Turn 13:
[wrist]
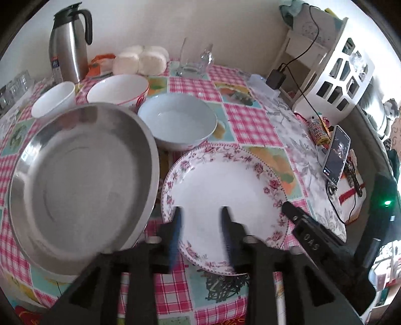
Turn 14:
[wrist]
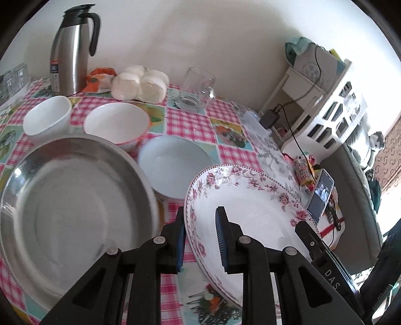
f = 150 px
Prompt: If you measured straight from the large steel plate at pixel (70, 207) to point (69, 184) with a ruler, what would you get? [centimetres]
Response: approx. 3.2 cm

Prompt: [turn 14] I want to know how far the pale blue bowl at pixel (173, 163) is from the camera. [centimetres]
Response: approx. 24.9 cm

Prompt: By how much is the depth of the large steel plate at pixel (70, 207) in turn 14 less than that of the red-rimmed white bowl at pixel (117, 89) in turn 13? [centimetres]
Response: 9.9 cm

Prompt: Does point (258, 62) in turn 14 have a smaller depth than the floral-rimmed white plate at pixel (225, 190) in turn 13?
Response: no

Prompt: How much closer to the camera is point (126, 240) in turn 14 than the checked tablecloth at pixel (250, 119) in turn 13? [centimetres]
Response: 18.3 cm

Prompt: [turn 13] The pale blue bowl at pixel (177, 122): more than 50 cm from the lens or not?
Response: no

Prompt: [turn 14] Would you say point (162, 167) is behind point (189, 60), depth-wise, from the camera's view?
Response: no

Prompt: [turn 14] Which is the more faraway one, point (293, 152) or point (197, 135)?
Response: point (293, 152)

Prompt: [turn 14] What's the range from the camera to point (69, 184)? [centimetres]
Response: approx. 14.9 cm

